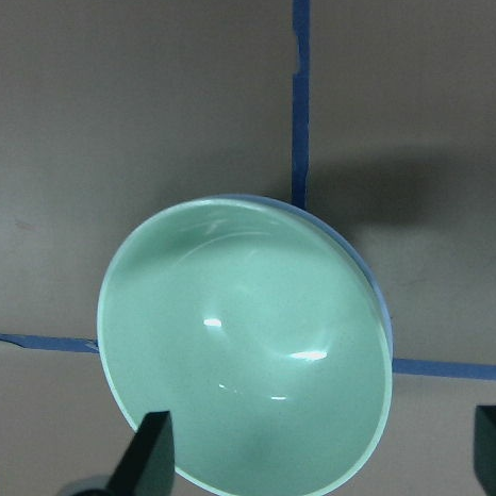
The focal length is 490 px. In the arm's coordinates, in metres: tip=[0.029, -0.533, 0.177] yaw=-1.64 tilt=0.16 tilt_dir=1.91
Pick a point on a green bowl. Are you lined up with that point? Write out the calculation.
Green bowl: pixel (248, 348)
Where the gripper would land: (335, 303)
Error right in the image ≈ -0.053 m
Error up in the image ≈ -0.031 m
Image right, in the arm's axes = (cos(yaw), sin(yaw)) = (cos(-1.64), sin(-1.64)) = (-0.069, -0.998)
Image up, in the arm's axes = (-sin(yaw), cos(yaw)) = (0.998, -0.069)
Move = error right × image right + error up × image up = -0.053 × (-0.069, -0.998) + (-0.031) × (0.998, -0.069) = (-0.027, 0.055) m
New position = tip + move = (0.029, -0.533) + (-0.027, 0.055) = (0.002, -0.478) m
Distance to move = √((-0.027)² + 0.055²) = 0.061 m
Lined up (within 0.02 m)? 0.061 ≥ 0.02, so no
